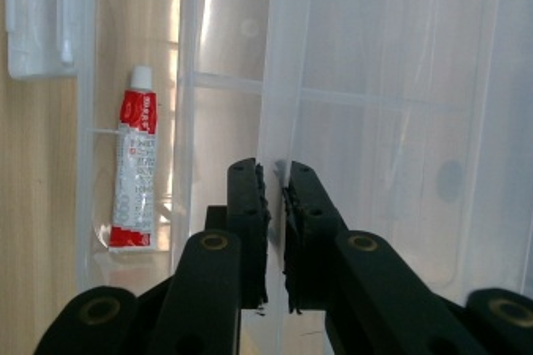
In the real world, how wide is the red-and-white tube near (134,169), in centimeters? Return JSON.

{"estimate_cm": 2.5}

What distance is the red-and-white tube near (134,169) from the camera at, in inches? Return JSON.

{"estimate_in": 9.3}

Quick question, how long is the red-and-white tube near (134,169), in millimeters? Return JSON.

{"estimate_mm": 125}

